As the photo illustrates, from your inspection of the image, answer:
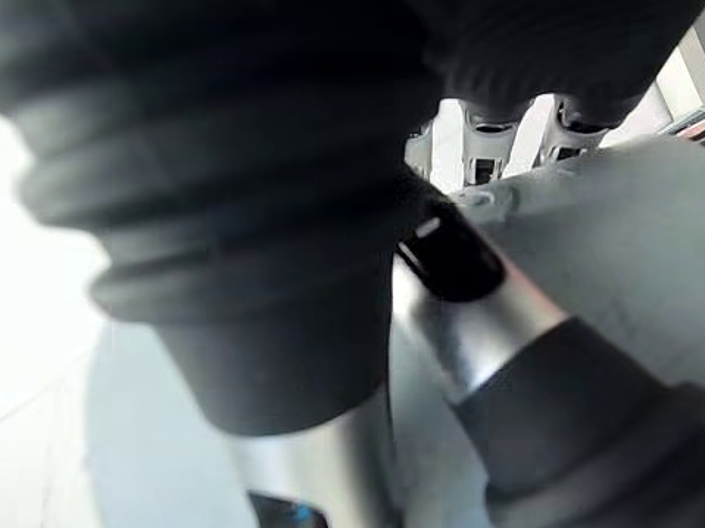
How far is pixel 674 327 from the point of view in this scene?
8.1 centimetres

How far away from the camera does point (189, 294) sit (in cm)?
5.2

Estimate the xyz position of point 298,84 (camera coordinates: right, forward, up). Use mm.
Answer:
(-5, 46, 18)

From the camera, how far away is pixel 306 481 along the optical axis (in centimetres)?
6.5

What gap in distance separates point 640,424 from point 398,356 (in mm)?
40

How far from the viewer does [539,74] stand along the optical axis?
8.0 cm

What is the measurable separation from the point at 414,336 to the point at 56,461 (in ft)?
2.671

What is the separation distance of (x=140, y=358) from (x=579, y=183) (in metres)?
0.105

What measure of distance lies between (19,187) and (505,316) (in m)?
0.066

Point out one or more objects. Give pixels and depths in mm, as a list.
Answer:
- cup wall (661, 259): 86 mm

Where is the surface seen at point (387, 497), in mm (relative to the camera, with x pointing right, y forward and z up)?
(6, 72, -39)

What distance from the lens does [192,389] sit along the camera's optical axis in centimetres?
6.3

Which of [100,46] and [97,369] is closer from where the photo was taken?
[100,46]

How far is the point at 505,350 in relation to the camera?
0.066m

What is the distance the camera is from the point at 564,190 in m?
0.100

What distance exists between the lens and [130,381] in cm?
9.6

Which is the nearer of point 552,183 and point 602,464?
point 602,464

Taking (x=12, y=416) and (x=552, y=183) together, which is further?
(x=12, y=416)
